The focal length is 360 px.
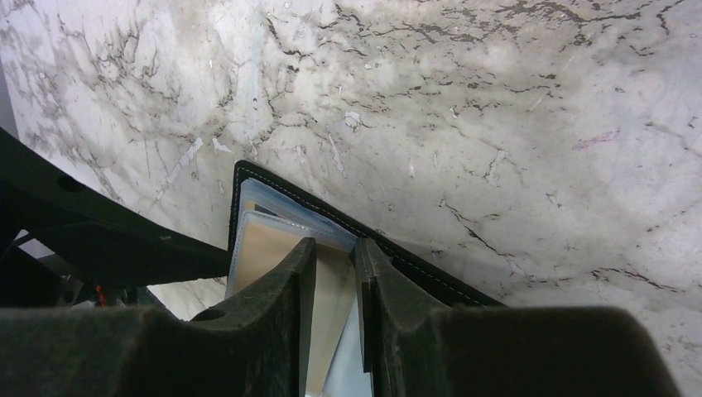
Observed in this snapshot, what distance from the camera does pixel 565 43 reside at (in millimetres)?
95

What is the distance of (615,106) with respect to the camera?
92mm

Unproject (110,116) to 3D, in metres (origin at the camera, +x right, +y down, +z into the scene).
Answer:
(-0.200, -0.070, 0.291)

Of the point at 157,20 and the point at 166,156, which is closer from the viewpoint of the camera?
the point at 157,20

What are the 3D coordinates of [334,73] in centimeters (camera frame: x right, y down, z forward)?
(-0.8, -5.1, 14.4)

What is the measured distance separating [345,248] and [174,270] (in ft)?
0.278

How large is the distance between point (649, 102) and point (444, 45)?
58 mm

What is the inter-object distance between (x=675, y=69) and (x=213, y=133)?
0.200 meters

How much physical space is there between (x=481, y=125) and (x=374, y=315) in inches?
2.86

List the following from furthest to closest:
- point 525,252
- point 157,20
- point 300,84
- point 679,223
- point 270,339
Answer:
1. point 157,20
2. point 300,84
3. point 525,252
4. point 679,223
5. point 270,339

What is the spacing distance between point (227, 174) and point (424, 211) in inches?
4.94

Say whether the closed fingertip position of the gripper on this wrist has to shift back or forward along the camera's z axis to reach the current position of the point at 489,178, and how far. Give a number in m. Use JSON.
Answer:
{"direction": "back", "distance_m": 0.033}

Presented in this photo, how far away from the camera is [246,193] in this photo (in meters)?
0.182

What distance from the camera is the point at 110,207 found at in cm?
15.2

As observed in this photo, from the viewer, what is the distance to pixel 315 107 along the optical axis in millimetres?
154

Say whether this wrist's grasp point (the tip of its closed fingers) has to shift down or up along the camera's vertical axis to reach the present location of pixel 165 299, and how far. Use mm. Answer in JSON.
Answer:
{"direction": "down", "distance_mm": 69}

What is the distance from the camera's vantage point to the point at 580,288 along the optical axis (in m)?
0.107

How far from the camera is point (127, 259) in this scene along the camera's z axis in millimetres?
161

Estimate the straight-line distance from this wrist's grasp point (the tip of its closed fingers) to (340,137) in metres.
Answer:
0.045

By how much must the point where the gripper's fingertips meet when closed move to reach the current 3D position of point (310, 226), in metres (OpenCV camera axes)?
(-0.013, -0.007, 0.012)

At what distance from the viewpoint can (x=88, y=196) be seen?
14.9 cm

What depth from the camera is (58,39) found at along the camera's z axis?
32.2 centimetres

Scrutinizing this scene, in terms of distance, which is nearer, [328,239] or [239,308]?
[239,308]

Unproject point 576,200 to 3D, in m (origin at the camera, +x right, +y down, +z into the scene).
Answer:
(0.064, 0.000, 0.103)

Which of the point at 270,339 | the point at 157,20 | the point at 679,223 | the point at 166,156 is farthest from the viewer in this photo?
the point at 166,156
